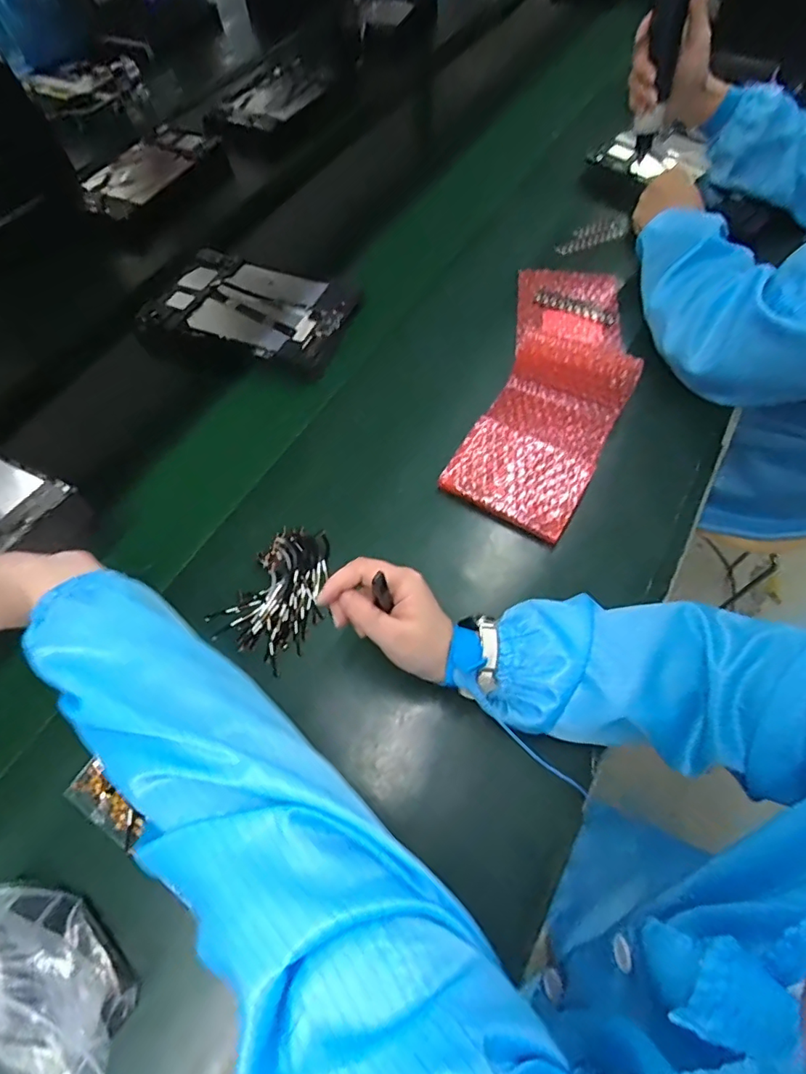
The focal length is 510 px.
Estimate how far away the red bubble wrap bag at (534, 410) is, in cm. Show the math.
Opposite edges: (604, 273), (506, 523)
Physical span ≈ 28.5 cm
Span in pixels = sqrt((604 - 506)^2 + (523 - 273)^2) = 269 px
Depth = focal length * physical span / span in pixels = 510 * 28.5 / 269 = 54.0 cm
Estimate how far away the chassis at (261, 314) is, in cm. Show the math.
Opposite edges: (141, 308), (331, 356)
Physical span ≈ 23.9 cm
Span in pixels = sqrt((331 - 141)^2 + (356 - 308)^2) = 196 px
Depth = focal length * physical span / span in pixels = 510 * 23.9 / 196 = 62.2 cm
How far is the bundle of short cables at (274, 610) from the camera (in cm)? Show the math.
Opposite edges: (328, 541), (237, 649)
Physical span ≈ 12.6 cm
Span in pixels = sqrt((328 - 237)^2 + (649 - 541)^2) = 141 px
Depth = focal length * physical span / span in pixels = 510 * 12.6 / 141 = 45.6 cm
